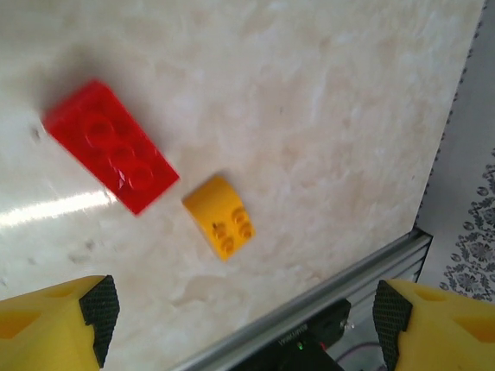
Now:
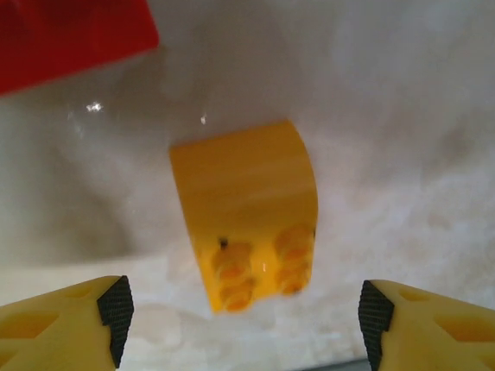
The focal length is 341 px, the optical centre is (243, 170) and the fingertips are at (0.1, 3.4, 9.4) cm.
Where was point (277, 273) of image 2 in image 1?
[238, 230]
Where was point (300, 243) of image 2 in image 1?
[240, 215]
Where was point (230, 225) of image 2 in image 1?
[213, 218]
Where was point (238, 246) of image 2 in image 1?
[219, 225]
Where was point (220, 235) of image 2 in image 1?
[212, 222]
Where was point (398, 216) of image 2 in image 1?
[286, 189]
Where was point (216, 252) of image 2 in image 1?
[213, 230]
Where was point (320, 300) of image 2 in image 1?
[275, 246]
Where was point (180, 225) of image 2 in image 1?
[195, 230]
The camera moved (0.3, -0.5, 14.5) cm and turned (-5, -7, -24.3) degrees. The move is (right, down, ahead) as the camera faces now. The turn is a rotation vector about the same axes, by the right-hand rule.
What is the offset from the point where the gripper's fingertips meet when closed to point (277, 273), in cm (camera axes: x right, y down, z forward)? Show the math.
Match in image 1: (238, 230)
Lens distortion: small
Without the rotation = (238, 230) rotated by (5, 7, 24.3) degrees = (261, 202)
Parallax in y = 202 - 273 = -71 px
Pixels from centre = 202 - 170 = 32 px
Depth = (focal length × move down - pixels from centre × move ahead) / parallax = (341 × (-0.5) - 32 × 14.5) / (-71) = (-170.5 - 464) / (-71) = -634.5 / (-71) = 8.9 cm
Right of the camera = (x - centre x) × depth / focal length = (277 - 243) × 8.9 / 341 = 0.9 cm
Down from the camera = (y - centre y) × depth / focal length = (273 - 170) × 8.9 / 341 = 2.7 cm
From the fingertips = (right, down, depth) - fingertips = (0.9, 2.7, 8.9) - (0.1, 3.4, 9.4) = (0.8, -0.7, -0.5) cm
Between the fingers? yes
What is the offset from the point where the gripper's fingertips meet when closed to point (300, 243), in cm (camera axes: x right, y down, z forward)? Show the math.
Match in image 1: (240, 215)
Lens distortion: small
Without the rotation = (240, 215) rotated by (5, 7, 24.3) degrees = (268, 189)
Parallax in y = 189 - 243 = -54 px
Pixels from centre = 189 - 170 = 19 px
Depth = (focal length × move down - pixels from centre × move ahead) / parallax = (341 × (-0.5) - 19 × 14.5) / (-54) = (-170.5 - 275.5) / (-54) = -446 / (-54) = 8.3 cm
Right of the camera = (x - centre x) × depth / focal length = (300 - 243) × 8.3 / 341 = 1.4 cm
Down from the camera = (y - centre y) × depth / focal length = (243 - 170) × 8.3 / 341 = 1.8 cm
From the fingertips = (right, down, depth) - fingertips = (1.4, 1.8, 8.3) - (0.1, 3.4, 9.4) = (1.3, -1.6, -1.1) cm
Between the fingers? no
